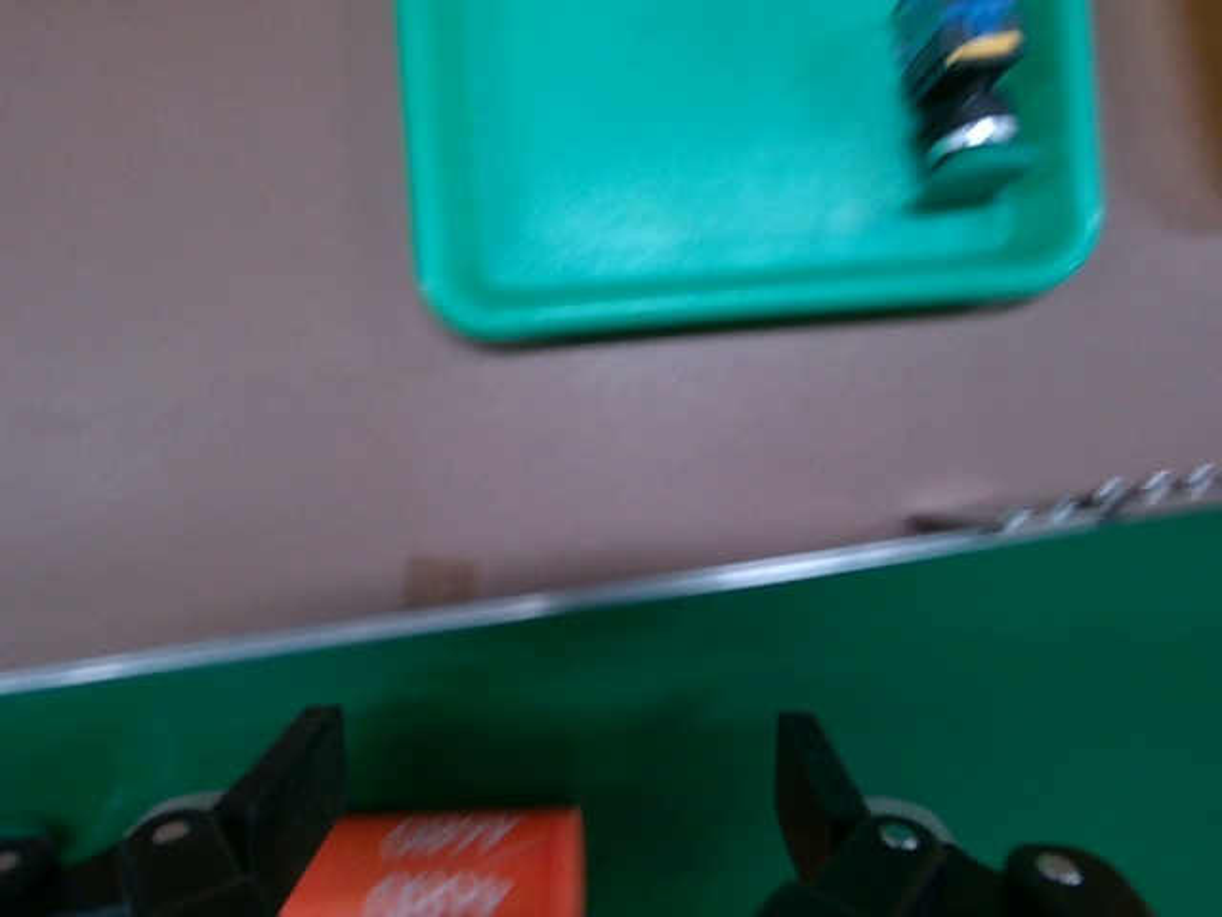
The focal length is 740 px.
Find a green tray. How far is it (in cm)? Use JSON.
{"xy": [634, 163], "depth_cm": 29.5}
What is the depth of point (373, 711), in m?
0.226
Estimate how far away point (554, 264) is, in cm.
29.5
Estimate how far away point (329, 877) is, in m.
0.190
